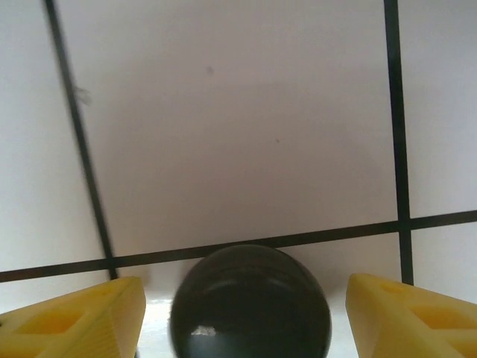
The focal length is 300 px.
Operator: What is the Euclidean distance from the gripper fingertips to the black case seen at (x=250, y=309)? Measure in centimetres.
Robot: around 1.2 cm
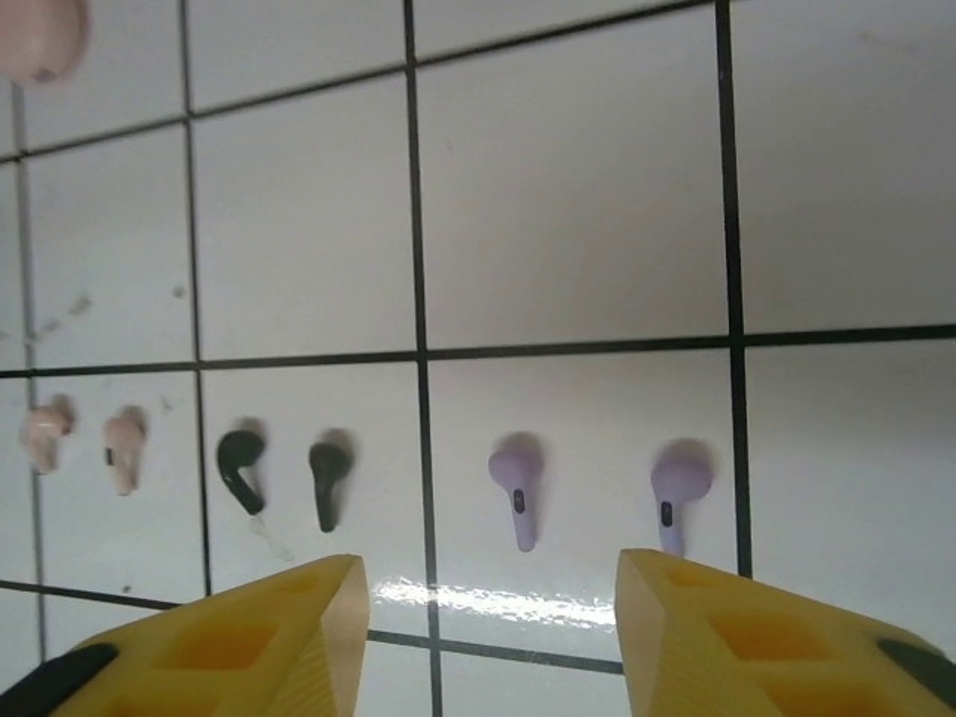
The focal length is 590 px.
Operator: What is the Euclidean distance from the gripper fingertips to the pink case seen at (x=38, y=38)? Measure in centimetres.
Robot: around 29.3 cm
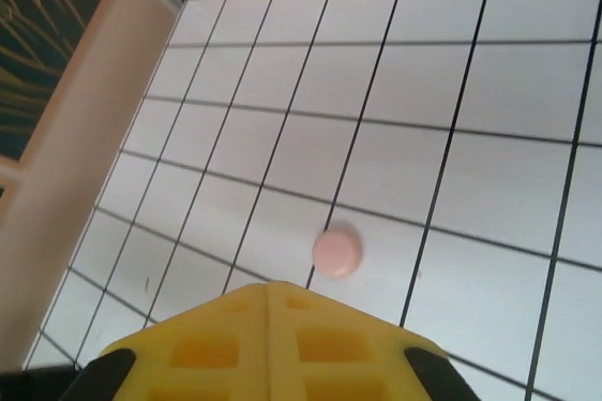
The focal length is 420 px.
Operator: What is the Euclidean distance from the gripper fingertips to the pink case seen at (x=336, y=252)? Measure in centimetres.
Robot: around 33.8 cm
